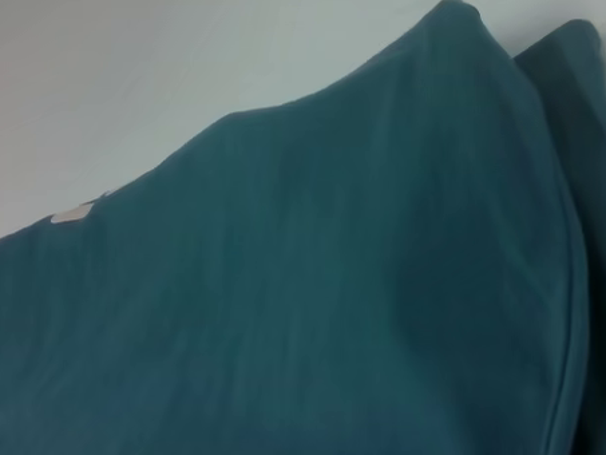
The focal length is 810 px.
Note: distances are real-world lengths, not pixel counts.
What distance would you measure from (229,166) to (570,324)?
0.646 feet

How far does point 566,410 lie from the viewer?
227 mm

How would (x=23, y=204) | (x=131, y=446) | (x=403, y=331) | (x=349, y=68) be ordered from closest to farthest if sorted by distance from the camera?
(x=403, y=331)
(x=131, y=446)
(x=349, y=68)
(x=23, y=204)

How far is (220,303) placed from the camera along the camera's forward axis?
0.336 meters

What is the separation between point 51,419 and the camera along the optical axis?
1.181 ft

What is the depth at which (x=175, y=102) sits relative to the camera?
0.474 meters

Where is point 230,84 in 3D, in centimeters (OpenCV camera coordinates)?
(-4.0, -7.9, 44.9)

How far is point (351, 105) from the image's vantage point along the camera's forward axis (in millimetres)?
355

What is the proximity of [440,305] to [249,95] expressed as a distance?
0.202 metres

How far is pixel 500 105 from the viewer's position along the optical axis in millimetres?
299

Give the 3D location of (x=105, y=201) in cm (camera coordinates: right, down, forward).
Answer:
(-10.8, -1.4, 44.7)

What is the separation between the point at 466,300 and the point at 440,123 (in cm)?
7.9

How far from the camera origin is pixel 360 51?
1.289 ft

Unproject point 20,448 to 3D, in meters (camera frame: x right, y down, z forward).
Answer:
(-0.122, 0.096, 0.360)

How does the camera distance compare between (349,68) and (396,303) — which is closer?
(396,303)

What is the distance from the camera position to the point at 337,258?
308 millimetres

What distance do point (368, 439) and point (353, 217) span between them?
0.303 ft

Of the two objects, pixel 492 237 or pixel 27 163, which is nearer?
pixel 492 237

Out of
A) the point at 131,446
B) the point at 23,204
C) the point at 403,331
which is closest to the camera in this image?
the point at 403,331

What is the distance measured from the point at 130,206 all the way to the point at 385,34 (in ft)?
0.521

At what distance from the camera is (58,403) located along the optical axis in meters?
0.364

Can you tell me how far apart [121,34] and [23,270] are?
20.6cm
